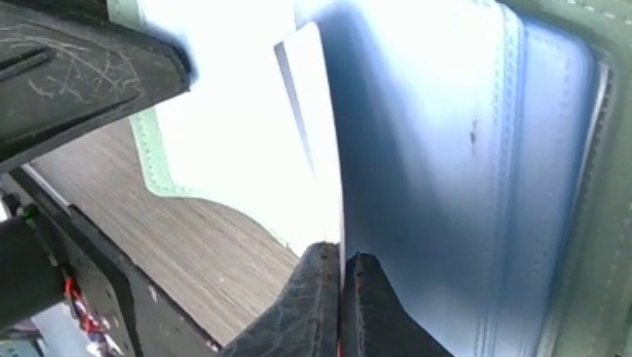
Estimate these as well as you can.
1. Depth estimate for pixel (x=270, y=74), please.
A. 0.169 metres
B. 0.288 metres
A.
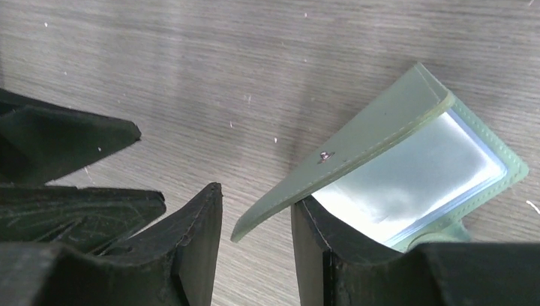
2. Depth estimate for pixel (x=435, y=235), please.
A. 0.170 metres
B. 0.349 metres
A.
